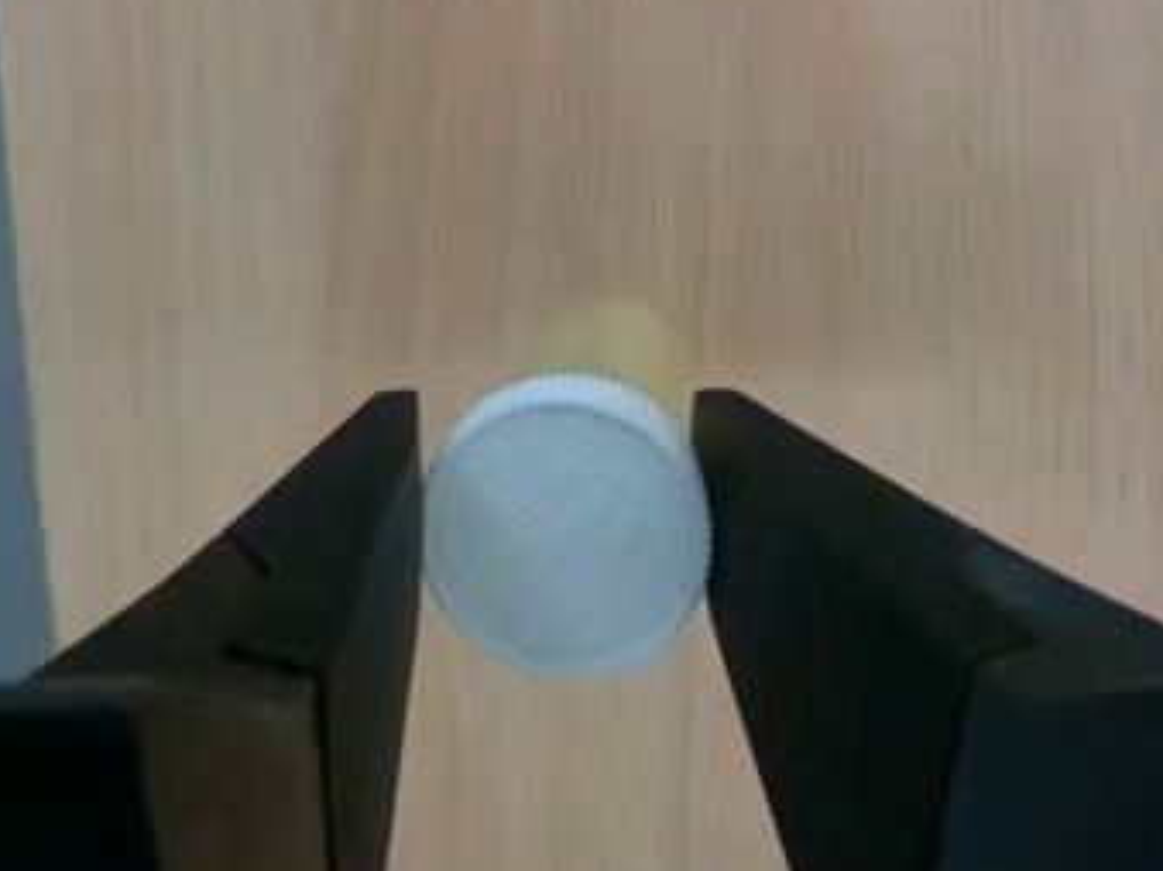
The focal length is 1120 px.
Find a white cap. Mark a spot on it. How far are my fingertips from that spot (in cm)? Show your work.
Where the fingertips would meet: at (587, 460), depth: about 10.9 cm
White cap: at (564, 492), depth: about 9.8 cm
Ahead = object depth - fingertip depth = 9.8 - 10.9 = -1.1 cm
Right of the fingertips: about -0.3 cm
Down from the fingertips: about 0.1 cm
Straight-line distance = sqrt(ahead^2 + right^2 + down^2) = sqrt((-1.1)^2 + (-0.3)^2 + 0.1^2) = 1.1 cm
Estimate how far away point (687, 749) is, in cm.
18.3
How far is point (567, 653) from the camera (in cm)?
9.9
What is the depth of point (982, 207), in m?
0.164
